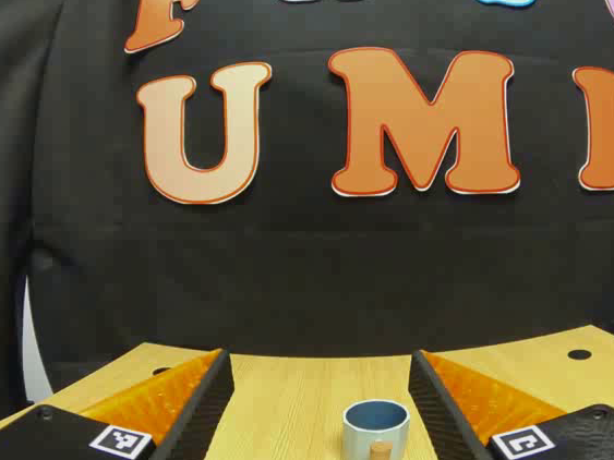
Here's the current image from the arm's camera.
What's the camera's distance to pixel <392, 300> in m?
0.634 m
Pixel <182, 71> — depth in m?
0.615 m
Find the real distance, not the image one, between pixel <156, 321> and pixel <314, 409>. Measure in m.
0.414 m
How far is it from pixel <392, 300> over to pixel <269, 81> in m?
0.525 m
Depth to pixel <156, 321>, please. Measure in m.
0.717 m
